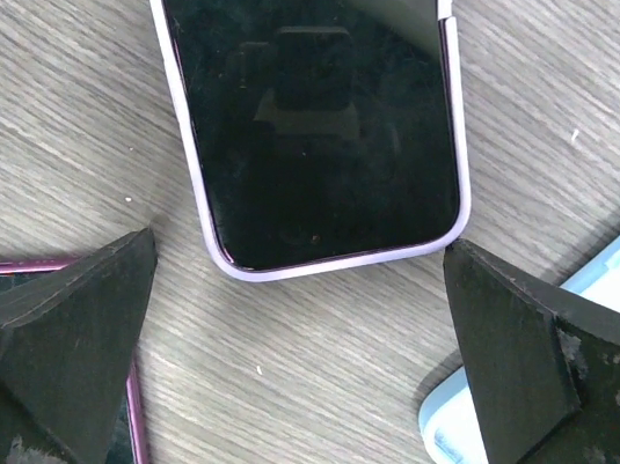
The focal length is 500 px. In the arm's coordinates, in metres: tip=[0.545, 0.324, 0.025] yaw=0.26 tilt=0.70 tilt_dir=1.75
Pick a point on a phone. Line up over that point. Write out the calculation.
Phone: pixel (305, 23)
Where the gripper would land: (296, 244)
Error right in the picture ~ 0.002 m
Error up in the picture ~ 0.062 m
Picture right, in the arm's axes = (cos(yaw), sin(yaw)) = (cos(0.26), sin(0.26)) = (0.966, 0.257)
Picture up, in the arm's axes = (-sin(yaw), cos(yaw)) = (-0.257, 0.966)
Move = error right * picture right + error up * picture up = 0.002 * (0.966, 0.257) + 0.062 * (-0.257, 0.966) = (-0.014, 0.060) m
Target = tip + move = (0.545, 0.324) + (-0.014, 0.060) = (0.531, 0.384) m
Length of the move = sqrt((-0.014)**2 + 0.060**2) = 0.062 m
Lined up to begin with (within 0.02 m)? 0.062 >= 0.02, so no
